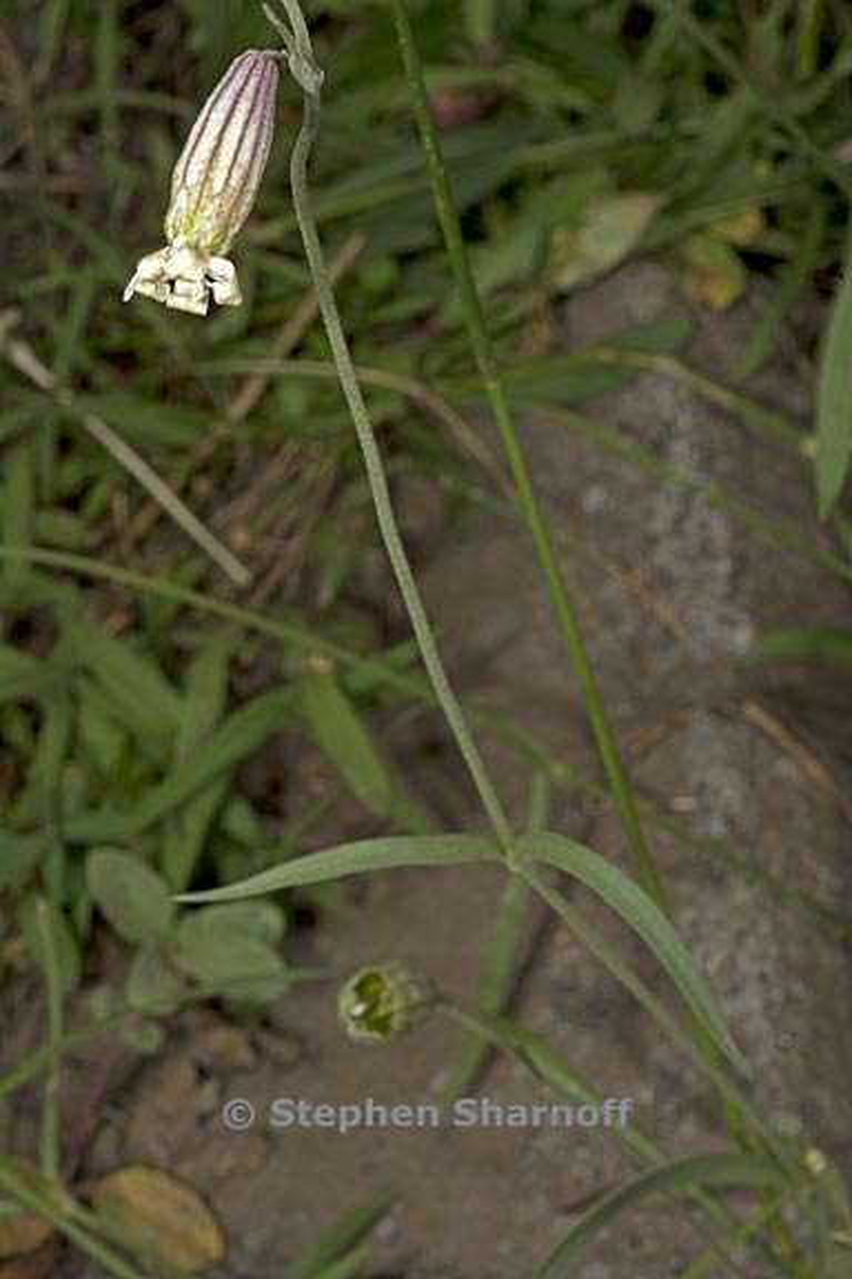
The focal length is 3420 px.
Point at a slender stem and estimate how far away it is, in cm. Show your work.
Position in the image: (378, 476)
Endpoints: (305, 83), (511, 855)
Span in pixels = √((511 - 305)² + (855 - 83)²) = 799 px
Real span ≈ 6.0 cm
Depth = focal length × real span / span in pixels = 3420 × 6.0 / 799 = 25.7 cm
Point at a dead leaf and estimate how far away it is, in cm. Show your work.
Position in the image: (160, 1217)
Endpoints: (103, 1180), (220, 1257)
Span in pixels = √((220 - 103)² + (1257 - 1180)²) = 140 px
Real span ≈ 1.3 cm
Depth = focal length × real span / span in pixels = 3420 × 1.3 / 140 = 31.8 cm
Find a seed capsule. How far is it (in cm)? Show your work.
Position in the image: (214, 189)
Endpoints: (174, 307), (262, 49)
Span in pixels = √((262 - 174)² + (307 - 49)²) = 273 px
Real span ≈ 2.0 cm
Depth = focal length × real span / span in pixels = 3420 × 2.0 / 273 = 25.1 cm
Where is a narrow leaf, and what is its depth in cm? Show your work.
Position in the image: (358, 862)
Endpoints: (180, 898), (491, 840)
Span in pixels = √((491 - 180)² + (898 - 840)²) = 316 px
Real span ≈ 2.4 cm
Depth = focal length × real span / span in pixels = 3420 × 2.4 / 316 = 26.0 cm
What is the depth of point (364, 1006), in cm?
28.4
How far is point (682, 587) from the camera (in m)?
0.367
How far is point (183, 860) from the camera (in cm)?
34.0
